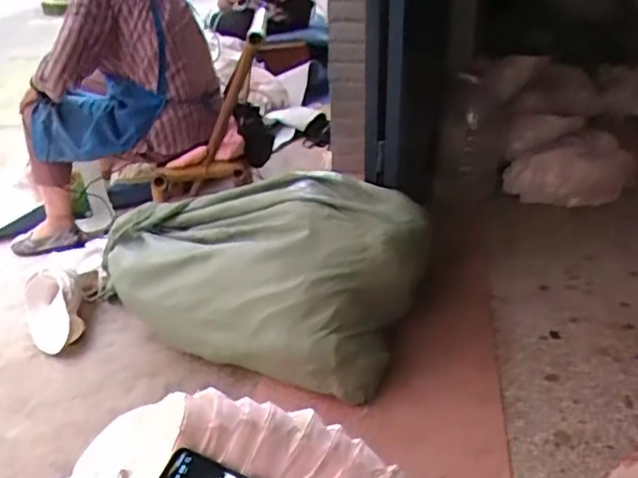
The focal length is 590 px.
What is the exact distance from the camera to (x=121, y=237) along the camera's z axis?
1.440m

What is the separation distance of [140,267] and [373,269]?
1.753 feet

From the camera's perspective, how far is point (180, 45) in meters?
1.693

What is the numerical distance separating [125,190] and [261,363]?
131.2cm

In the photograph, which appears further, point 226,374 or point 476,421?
point 226,374

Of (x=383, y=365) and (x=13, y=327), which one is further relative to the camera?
(x=13, y=327)

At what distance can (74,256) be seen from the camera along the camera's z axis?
1.714 metres

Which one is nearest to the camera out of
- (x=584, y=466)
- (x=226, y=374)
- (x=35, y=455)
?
(x=584, y=466)

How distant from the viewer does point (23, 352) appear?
1.458 m

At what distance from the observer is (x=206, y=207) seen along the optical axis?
1.375 meters

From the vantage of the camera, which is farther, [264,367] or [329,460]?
[264,367]

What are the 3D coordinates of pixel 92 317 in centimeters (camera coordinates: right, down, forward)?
(-61.9, 21.4, 161.8)

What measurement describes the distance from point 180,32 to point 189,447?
55.09 inches

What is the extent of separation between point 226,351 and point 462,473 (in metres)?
0.519

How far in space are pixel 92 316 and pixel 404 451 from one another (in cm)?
93.2

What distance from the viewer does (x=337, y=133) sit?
7.699 ft

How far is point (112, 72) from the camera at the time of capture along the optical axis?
1.764m

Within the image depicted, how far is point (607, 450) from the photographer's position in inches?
44.13

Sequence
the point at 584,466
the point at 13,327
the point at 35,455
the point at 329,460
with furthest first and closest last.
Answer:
the point at 13,327, the point at 35,455, the point at 584,466, the point at 329,460

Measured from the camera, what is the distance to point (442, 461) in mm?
1110

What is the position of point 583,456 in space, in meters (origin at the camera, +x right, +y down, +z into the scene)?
(0.496, 0.408, 1.109)

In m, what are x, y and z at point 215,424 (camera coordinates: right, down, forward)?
(-0.106, 0.190, 0.606)

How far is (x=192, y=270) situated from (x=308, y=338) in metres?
0.314
